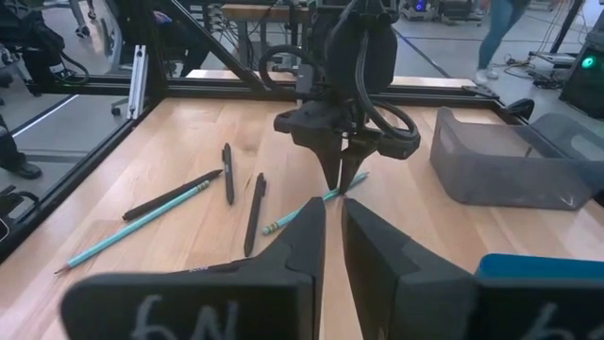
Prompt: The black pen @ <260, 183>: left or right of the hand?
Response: Left.

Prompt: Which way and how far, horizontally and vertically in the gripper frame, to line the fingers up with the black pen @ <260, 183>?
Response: Left by 6.8 cm, then down by 11.3 cm.

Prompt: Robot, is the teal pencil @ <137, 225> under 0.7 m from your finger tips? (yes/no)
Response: Yes.

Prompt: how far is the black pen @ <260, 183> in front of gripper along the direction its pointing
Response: 29.5 cm.

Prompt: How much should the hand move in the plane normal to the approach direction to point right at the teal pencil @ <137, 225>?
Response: Left by 20.2 cm, then down by 13.0 cm.

